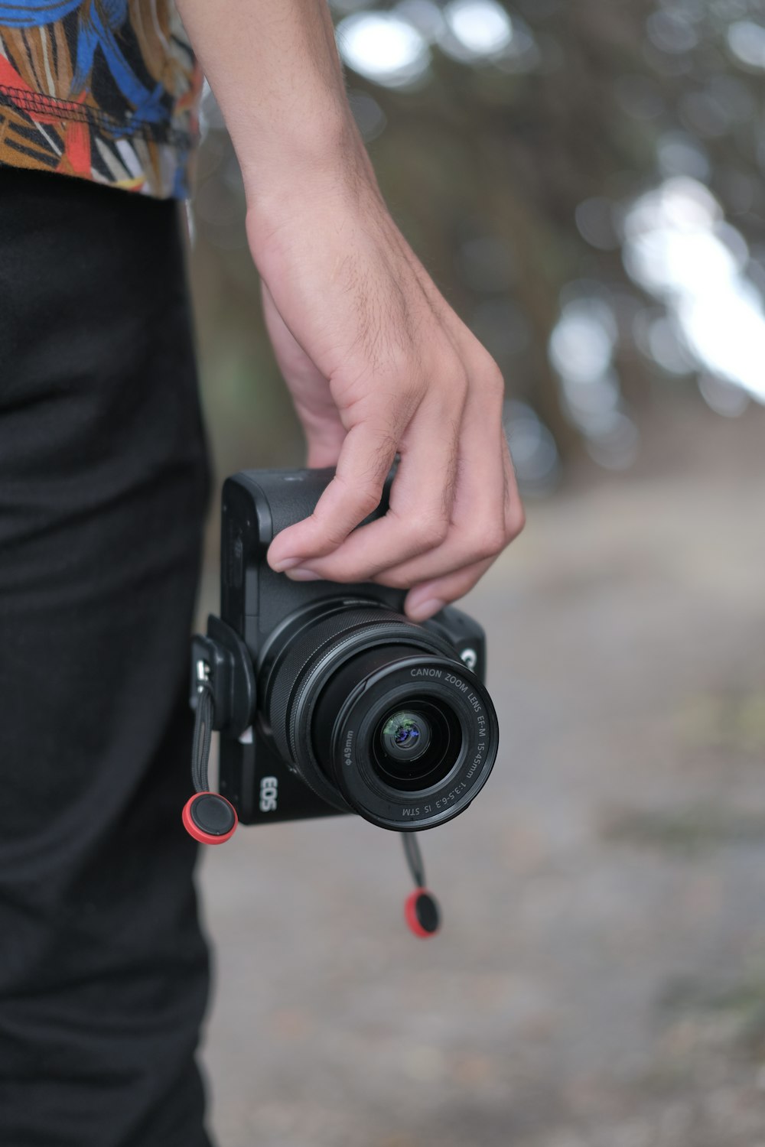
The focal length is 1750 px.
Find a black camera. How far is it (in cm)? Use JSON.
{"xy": [336, 683], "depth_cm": 46.0}
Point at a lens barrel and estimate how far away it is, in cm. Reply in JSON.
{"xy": [378, 715], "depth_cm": 44.5}
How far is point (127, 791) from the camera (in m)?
0.51
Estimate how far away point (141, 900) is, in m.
0.53
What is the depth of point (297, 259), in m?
0.44
